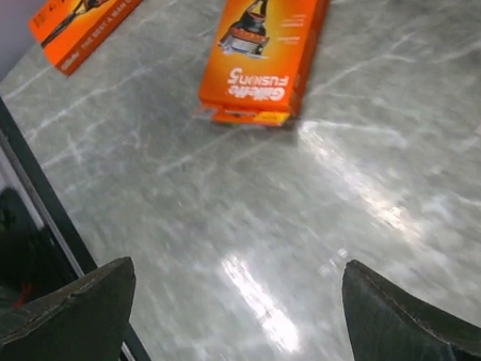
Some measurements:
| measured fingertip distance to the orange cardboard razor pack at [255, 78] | 0.30 m |
